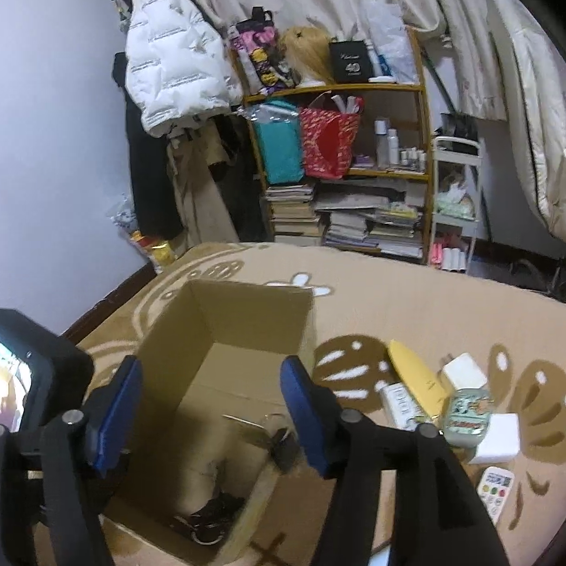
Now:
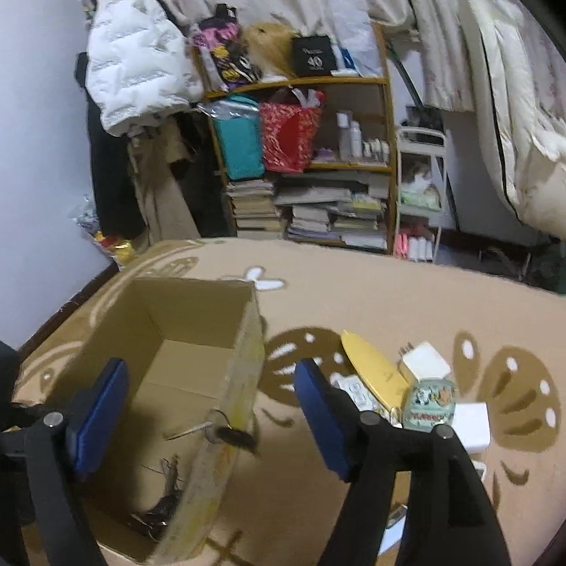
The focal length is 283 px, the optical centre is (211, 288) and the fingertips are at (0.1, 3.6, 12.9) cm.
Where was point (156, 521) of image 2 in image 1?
[201, 524]
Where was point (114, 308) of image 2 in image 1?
[169, 309]
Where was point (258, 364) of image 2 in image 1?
[310, 370]
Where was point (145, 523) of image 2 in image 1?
[190, 525]
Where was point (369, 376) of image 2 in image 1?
[414, 384]
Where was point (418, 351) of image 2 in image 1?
[458, 362]
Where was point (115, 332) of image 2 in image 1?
[168, 333]
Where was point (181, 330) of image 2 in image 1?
[234, 333]
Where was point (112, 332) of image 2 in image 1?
[165, 333]
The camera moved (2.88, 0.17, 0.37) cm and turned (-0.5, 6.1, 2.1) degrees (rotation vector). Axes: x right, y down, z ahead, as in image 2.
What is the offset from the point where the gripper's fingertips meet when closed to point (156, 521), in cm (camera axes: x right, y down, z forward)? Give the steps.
In image 1: (201, 524)
Lens distortion: too large to triangulate
Estimated depth ≈ 18.8 cm
Right of the camera ≈ -5.1 cm
Down from the camera ≈ 21.3 cm
From the fingertips = (right, down, depth) - fingertips = (-5.1, 21.3, 18.8) - (0.1, 3.6, 12.9) = (-5.2, 17.7, 5.9) cm
Between the fingers? no
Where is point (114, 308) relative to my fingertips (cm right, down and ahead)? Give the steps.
In image 1: (169, 309)
Lens distortion: too large to triangulate
Estimated depth ≈ 29.6 cm
Right of the camera ≈ -10.6 cm
Down from the camera ≈ 2.2 cm
From the fingertips = (right, down, depth) - fingertips = (-10.6, 2.2, 29.6) - (0.1, 3.6, 12.9) = (-10.7, -1.4, 16.7) cm
Between the fingers? no
